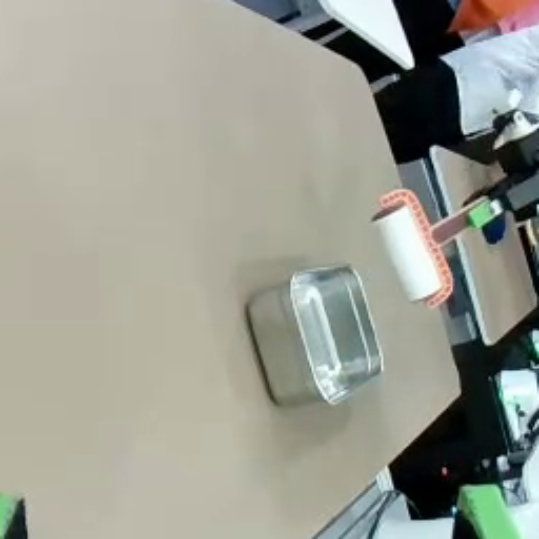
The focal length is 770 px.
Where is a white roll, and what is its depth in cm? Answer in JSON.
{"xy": [409, 253], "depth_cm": 81.6}
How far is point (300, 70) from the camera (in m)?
1.022
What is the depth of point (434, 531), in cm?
112.1
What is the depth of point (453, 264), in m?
2.094
